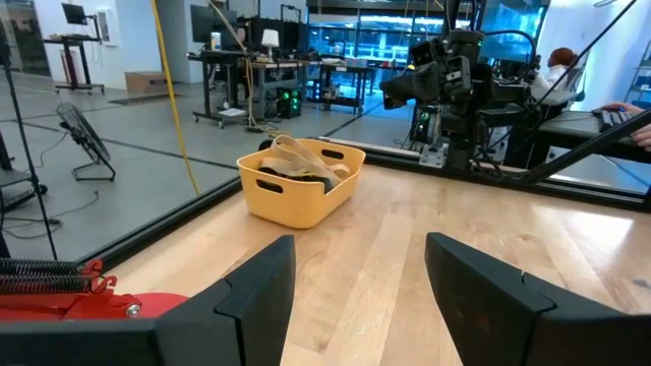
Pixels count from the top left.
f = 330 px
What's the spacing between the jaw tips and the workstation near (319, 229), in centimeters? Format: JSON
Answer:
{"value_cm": 36.0}
